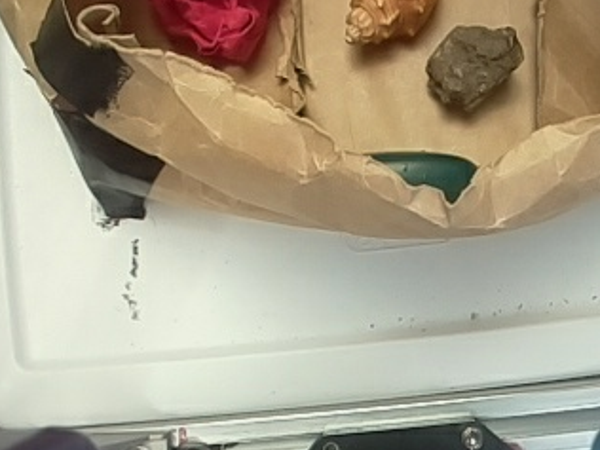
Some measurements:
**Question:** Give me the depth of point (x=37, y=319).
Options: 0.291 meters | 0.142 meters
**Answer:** 0.291 meters

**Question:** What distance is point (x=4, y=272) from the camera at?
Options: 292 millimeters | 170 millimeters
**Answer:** 292 millimeters

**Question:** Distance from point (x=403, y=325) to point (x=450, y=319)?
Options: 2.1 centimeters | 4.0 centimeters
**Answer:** 2.1 centimeters

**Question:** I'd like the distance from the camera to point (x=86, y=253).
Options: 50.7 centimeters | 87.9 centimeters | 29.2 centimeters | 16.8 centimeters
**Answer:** 29.2 centimeters

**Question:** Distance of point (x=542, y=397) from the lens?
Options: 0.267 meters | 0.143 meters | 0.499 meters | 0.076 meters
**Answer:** 0.267 meters

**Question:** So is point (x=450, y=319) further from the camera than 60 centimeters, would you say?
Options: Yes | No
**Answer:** No

